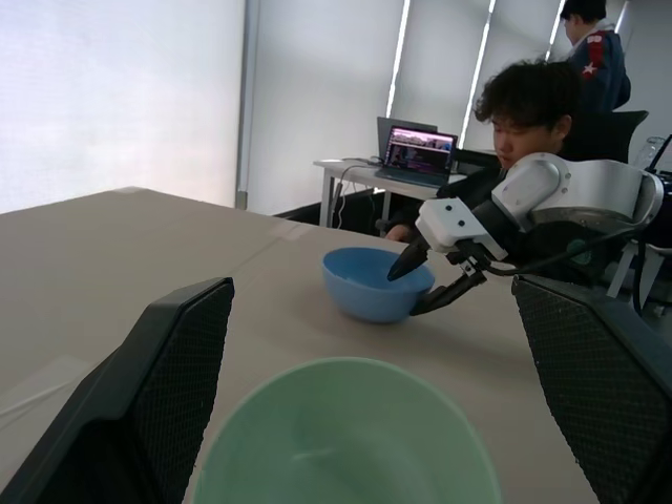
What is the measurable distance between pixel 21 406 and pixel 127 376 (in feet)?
1.005

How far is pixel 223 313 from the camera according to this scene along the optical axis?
0.314ft

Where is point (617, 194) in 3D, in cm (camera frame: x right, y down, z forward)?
(24.5, -5.1, 35.5)

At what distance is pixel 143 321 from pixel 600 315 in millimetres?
80

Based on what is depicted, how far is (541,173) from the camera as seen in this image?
37.8 cm

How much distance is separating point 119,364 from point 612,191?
0.406 meters

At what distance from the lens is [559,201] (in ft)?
1.221

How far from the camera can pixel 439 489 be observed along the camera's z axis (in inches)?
8.78

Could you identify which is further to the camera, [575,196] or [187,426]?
[575,196]

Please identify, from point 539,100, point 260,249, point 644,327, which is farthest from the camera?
point 539,100

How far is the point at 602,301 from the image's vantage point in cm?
7.5

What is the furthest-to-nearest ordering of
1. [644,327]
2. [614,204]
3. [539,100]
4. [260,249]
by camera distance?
[539,100] > [260,249] > [614,204] > [644,327]

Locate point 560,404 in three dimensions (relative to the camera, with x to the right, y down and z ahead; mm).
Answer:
(45, 31, 83)

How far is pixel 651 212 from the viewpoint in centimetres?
35.7

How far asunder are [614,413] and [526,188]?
14.03 inches

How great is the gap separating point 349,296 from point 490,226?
0.157m

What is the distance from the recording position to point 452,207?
40.3 cm

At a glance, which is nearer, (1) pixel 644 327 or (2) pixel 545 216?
(1) pixel 644 327

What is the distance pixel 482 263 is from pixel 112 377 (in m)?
0.351

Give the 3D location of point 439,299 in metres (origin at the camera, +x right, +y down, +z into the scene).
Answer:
(0.106, 0.047, 0.422)

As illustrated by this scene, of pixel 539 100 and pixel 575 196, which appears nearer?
pixel 575 196

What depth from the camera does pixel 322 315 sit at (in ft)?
1.477

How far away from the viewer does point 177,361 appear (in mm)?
70
